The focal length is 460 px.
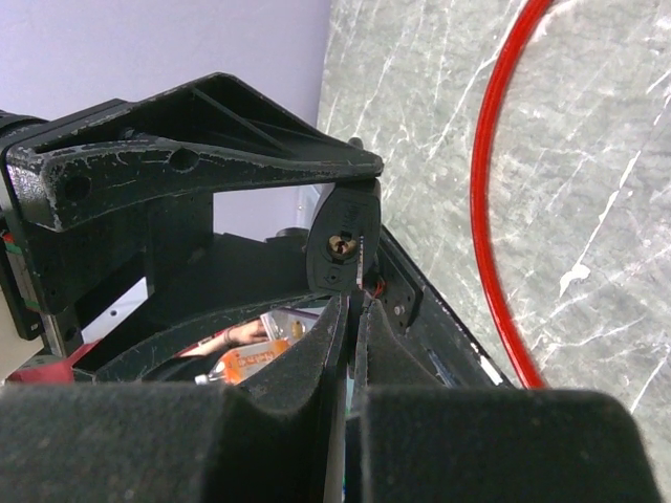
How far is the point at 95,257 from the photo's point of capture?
0.552 feet

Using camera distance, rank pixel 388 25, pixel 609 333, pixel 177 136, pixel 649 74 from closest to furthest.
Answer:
pixel 177 136, pixel 649 74, pixel 609 333, pixel 388 25

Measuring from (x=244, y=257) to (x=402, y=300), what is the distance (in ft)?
1.047

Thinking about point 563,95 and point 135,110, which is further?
point 563,95

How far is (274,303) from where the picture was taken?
0.209m

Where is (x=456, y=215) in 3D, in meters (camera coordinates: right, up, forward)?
(0.117, 0.035, 0.428)

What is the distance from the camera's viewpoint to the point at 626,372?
0.920ft

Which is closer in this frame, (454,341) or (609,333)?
(609,333)

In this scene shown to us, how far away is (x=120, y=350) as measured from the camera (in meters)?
0.179

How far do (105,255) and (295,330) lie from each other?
77.4 cm

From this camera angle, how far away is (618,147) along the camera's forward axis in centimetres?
26.9

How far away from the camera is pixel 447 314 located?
0.458 m

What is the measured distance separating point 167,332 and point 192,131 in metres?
0.081

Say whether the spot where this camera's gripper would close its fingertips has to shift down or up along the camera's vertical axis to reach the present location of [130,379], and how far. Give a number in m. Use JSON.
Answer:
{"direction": "down", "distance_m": 0.033}

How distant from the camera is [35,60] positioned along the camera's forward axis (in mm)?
581

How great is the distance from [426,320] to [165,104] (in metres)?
0.387

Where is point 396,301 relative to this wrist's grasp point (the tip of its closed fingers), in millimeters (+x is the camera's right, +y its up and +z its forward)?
(65, -40, 382)

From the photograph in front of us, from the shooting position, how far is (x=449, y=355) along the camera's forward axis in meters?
0.464

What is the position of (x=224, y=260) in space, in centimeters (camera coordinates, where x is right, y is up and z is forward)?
(-5.3, -0.4, 22.7)

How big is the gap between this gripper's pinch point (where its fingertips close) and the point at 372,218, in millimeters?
50

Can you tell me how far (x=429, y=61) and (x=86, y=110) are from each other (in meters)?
0.364

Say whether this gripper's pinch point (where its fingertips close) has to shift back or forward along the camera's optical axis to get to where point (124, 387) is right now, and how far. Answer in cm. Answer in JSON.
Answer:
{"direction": "back", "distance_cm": 11.4}

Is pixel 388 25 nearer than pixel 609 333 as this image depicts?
No

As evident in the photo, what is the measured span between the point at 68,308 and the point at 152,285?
3.9cm

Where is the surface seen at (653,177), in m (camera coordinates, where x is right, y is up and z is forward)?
(0.187, 0.043, 0.250)

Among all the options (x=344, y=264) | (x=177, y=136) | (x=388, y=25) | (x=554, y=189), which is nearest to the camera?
(x=177, y=136)

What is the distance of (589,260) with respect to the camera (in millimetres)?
296
